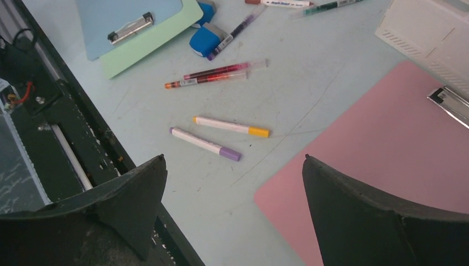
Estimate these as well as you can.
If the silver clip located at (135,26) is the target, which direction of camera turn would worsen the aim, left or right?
Right.

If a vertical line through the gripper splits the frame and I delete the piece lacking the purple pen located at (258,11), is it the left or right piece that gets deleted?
Left.

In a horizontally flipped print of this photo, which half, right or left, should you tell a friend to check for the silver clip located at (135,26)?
Right.

